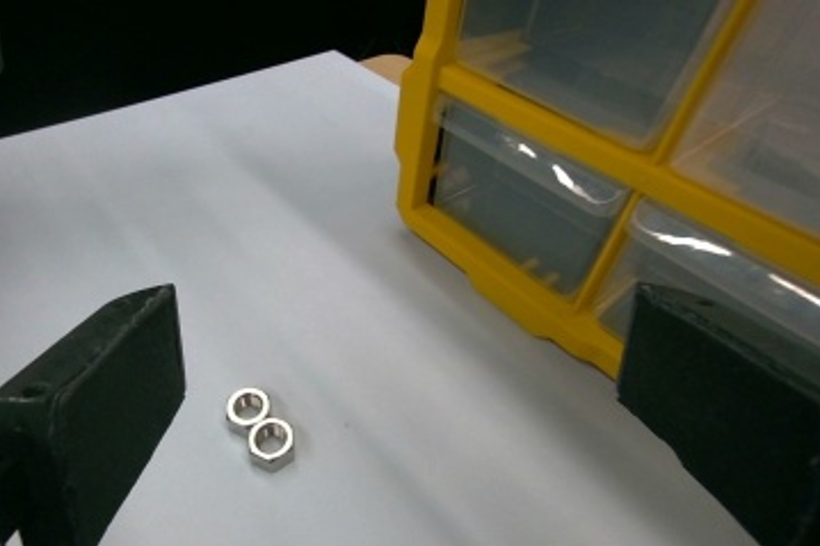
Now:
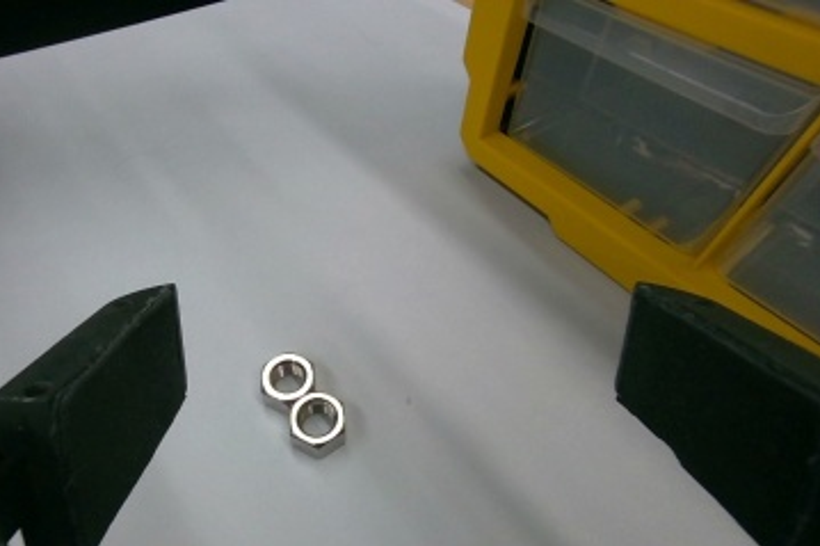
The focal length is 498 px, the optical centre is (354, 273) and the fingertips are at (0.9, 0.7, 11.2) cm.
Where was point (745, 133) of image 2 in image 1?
[590, 213]
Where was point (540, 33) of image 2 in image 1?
[448, 132]
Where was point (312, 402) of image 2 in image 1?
[267, 426]
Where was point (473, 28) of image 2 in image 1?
[399, 127]
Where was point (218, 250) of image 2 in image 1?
[191, 302]
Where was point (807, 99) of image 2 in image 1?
[617, 192]
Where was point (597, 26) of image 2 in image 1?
[485, 132]
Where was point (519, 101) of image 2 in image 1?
[440, 180]
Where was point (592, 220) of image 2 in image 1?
[499, 276]
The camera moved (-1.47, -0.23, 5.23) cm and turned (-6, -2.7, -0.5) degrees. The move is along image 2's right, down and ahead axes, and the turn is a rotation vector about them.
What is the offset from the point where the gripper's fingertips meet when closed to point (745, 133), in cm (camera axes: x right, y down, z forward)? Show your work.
In image 1: (590, 213)
Lens distortion: small
Without the rotation = (590, 213) rotated by (6, 2.7, 0.5) degrees = (625, 159)
Parallax in x = 625 - 745 = -120 px
Pixels from centre = 625 - 354 = 271 px
Depth = (focal length * move right - pixels from centre * move ahead) / parallax = (498 * (-1.47) - 271 * 5.23) / (-120) = (-732.06 - 1417.33) / (-120) = -2149.39 / (-120) = 17.9 cm
Right of the camera ~ 14.2 cm
Down from the camera ~ -5.1 cm
From the fingertips = (right, down, depth) - fingertips = (14.2, -5.1, 17.9) - (0.9, 0.7, 11.2) = (13.3, -5.8, 6.7) cm
Between the fingers? no
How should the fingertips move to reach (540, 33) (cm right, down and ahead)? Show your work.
In image 1: (448, 132)
Lens distortion: small
Without the rotation = (448, 132) rotated by (6, 2.7, 0.5) degrees = (478, 73)
Parallax in x = 478 - 540 = -62 px
Pixels from centre = 478 - 354 = 124 px
Depth = (focal length * move right - pixels from centre * move ahead) / parallax = (498 * (-1.47) - 124 * 5.23) / (-62) = (-732.06 - 648.52) / (-62) = -1380.58 / (-62) = 22.3 cm
Right of the camera ~ 8.4 cm
Down from the camera ~ -10.9 cm
From the fingertips = (right, down, depth) - fingertips = (8.4, -10.9, 22.3) - (0.9, 0.7, 11.2) = (7.5, -11.6, 11.1) cm
Between the fingers? no
